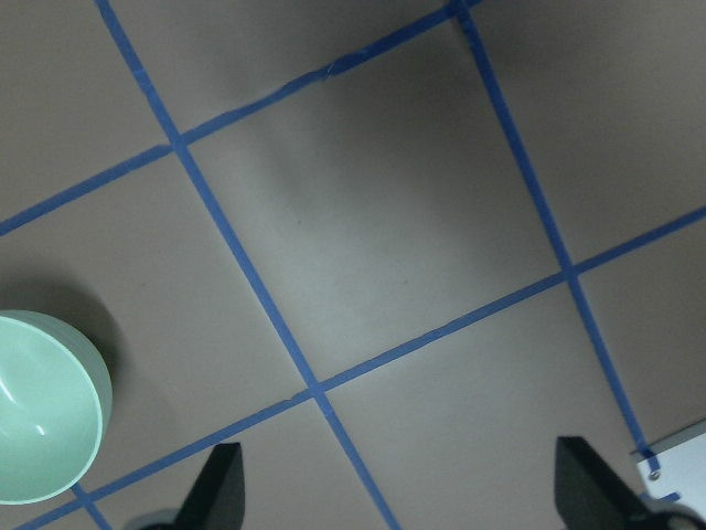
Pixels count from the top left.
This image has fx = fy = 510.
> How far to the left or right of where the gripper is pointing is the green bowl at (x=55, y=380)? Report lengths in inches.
10.5 left
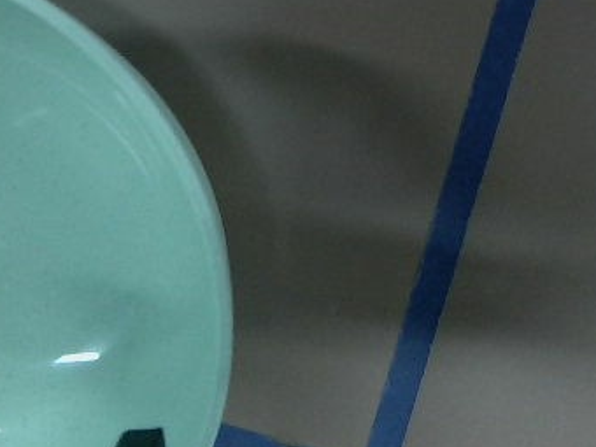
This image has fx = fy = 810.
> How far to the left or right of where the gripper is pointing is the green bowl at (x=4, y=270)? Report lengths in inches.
4.1 left
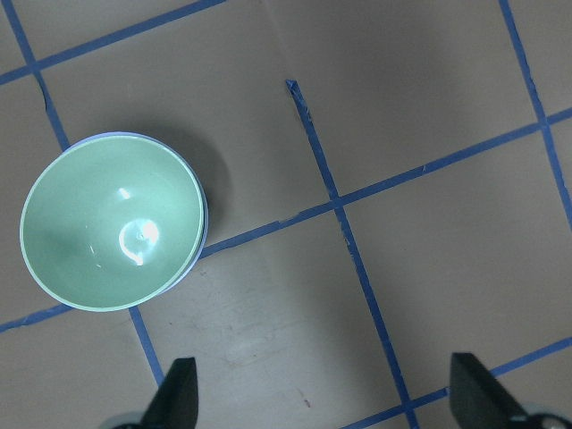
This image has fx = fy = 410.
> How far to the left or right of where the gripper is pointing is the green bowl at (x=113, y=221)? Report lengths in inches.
7.5 left
